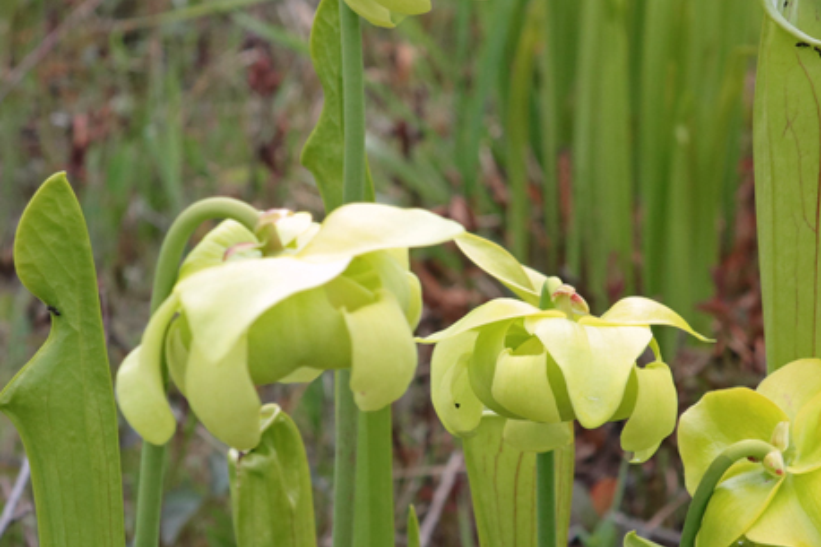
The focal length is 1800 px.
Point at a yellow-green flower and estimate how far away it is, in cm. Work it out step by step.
Pixel: (282, 318)
Endpoints: (120, 397), (461, 228)
Size in pixels = sqrt((461 - 120)^2 + (397 - 228)^2) = 381 px
Physical size ≈ 9.1 cm
Distance from the camera = focal length * physical size / size in pixels = 1800 * 9.1 / 381 = 43.0 cm
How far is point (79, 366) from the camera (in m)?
0.52
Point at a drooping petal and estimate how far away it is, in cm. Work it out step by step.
Pixel: (149, 379)
Endpoints: (144, 440), (165, 298)
Size in pixels = sqrt((165 - 144)^2 + (440 - 298)^2) = 144 px
Physical size ≈ 3.5 cm
Distance from the camera = focal length * physical size / size in pixels = 1800 * 3.5 / 144 = 43.8 cm
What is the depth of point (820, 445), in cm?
47.7
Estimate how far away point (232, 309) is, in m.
0.41
